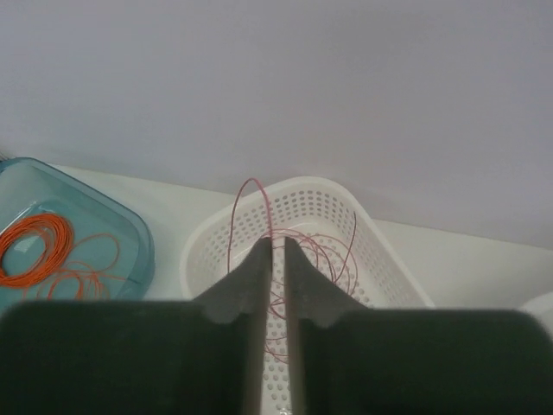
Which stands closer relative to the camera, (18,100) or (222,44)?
(222,44)

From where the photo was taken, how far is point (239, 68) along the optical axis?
32.2cm

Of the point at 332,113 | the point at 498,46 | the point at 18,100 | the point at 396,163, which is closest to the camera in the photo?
the point at 498,46

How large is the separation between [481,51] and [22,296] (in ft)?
2.16

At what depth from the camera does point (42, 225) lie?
1.888 feet

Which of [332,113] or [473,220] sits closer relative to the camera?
[332,113]

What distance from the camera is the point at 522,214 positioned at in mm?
401

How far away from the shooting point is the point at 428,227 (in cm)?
48.5

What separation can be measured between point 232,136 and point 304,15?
18.8 cm

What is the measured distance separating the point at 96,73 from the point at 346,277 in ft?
1.31

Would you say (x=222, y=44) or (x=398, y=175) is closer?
(x=222, y=44)

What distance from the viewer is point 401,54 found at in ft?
0.87

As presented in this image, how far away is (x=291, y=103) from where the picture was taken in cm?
34.4

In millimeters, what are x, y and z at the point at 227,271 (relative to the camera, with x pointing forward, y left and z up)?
(491, 73, -87)

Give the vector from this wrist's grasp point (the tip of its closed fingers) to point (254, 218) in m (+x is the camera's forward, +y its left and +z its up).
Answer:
(0.320, 0.031, 0.009)

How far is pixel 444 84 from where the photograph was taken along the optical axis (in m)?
0.28

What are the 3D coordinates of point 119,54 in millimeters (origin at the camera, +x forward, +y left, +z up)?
(346, 164, 163)

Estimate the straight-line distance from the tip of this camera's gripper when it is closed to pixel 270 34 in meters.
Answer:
0.21

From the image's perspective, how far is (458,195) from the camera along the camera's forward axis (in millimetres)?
403

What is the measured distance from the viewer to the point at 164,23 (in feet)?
0.98

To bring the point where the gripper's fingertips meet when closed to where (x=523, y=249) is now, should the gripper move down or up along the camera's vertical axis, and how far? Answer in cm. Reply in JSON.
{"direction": "down", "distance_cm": 3.3}

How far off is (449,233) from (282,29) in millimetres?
366

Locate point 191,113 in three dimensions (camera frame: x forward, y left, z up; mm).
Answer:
(401, 103, 117)

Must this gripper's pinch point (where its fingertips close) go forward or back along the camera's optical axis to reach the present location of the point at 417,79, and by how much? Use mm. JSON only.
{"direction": "forward", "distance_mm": 131}

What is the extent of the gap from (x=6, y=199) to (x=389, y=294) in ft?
2.08

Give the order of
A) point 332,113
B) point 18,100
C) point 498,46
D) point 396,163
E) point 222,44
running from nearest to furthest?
point 498,46 → point 222,44 → point 332,113 → point 396,163 → point 18,100

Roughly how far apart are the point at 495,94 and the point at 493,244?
0.26 meters
